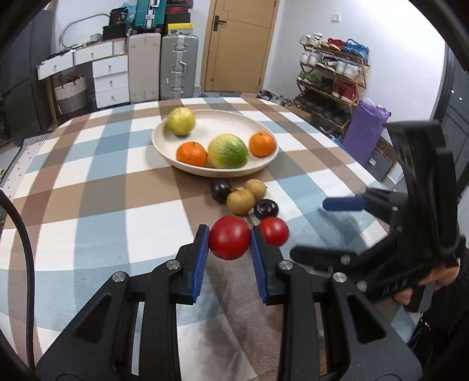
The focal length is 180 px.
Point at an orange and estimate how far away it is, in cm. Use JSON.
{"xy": [189, 152], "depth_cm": 23.8}
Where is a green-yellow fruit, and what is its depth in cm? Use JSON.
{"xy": [227, 151], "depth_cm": 23.6}
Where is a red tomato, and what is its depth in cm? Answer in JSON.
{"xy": [230, 234], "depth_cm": 10.1}
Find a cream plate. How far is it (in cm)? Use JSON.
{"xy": [212, 123], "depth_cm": 37.0}
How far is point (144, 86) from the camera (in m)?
1.505
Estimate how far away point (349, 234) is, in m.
0.214
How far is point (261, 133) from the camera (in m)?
0.295
